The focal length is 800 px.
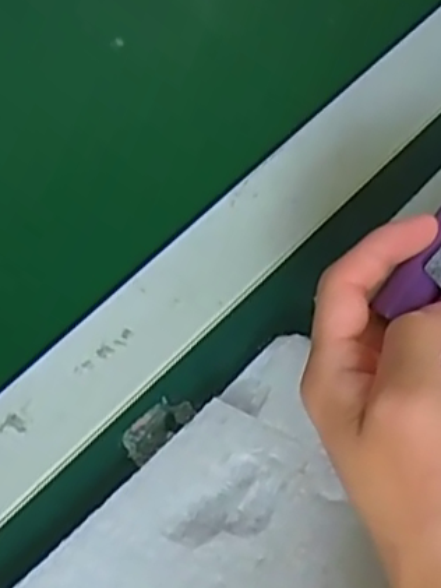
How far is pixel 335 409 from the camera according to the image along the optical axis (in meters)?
0.25

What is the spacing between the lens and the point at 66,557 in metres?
0.29

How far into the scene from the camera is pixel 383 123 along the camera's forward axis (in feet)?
1.24

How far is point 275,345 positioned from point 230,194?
0.255ft

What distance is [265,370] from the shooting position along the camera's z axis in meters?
0.32

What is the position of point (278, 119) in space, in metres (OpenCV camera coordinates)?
(0.094, -0.276, 1.265)

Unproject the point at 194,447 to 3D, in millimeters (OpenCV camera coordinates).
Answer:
(-9, 58, 304)

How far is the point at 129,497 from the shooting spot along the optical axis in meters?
0.30

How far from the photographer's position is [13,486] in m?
0.32

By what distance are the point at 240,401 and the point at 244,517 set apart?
0.144 ft

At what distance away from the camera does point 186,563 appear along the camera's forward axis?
0.29 metres

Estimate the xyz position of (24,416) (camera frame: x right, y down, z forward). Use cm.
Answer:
(-7.7, 4.9, 32.6)

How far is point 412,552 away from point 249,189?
0.19 metres

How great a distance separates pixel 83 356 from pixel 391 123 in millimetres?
180

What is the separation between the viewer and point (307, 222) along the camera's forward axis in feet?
1.17

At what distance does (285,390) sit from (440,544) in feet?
0.33

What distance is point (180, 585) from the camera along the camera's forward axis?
286 mm

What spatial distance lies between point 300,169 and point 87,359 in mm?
126
